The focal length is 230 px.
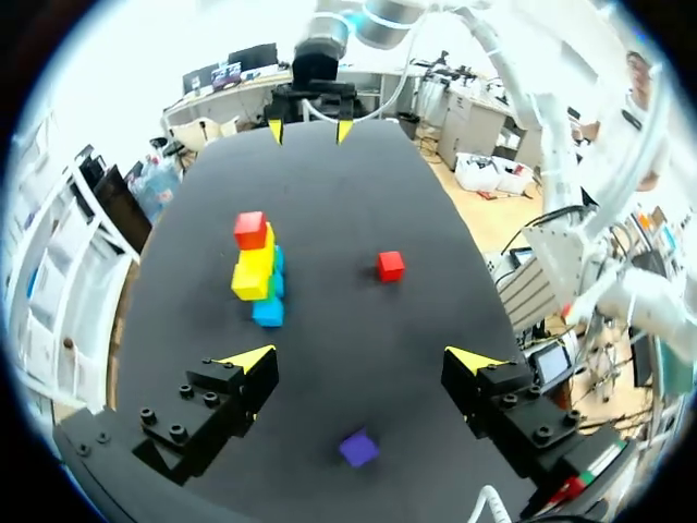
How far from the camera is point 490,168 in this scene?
1.669 meters

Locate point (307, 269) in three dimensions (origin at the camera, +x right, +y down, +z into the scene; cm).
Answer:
(-7.7, 0.5, 33.7)

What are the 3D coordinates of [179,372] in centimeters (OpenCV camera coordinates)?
(-25.8, 15.1, 22.6)

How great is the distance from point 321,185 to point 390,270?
0.255m

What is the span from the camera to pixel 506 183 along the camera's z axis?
1754 mm

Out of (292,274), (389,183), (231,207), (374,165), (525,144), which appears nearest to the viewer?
(292,274)

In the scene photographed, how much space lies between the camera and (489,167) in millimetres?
1673

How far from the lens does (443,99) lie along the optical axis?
5.726 feet

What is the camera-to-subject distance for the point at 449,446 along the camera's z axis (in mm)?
203

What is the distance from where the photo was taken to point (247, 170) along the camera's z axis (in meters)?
0.488

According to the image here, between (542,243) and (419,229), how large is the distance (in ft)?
1.192

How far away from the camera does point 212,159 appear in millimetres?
531

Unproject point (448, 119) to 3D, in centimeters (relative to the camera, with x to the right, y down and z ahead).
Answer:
(83.1, -137.6, 170.6)

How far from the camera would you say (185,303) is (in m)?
0.287

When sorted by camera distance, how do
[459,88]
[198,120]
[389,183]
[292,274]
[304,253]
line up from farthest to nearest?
[459,88] > [198,120] > [389,183] > [304,253] > [292,274]

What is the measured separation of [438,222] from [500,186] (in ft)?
6.392

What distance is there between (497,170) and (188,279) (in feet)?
7.411

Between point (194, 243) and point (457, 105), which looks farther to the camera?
point (457, 105)

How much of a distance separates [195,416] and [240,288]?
0.191m

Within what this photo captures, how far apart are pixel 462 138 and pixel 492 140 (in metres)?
0.335

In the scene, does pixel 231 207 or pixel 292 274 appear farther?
pixel 231 207

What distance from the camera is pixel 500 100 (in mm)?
1829
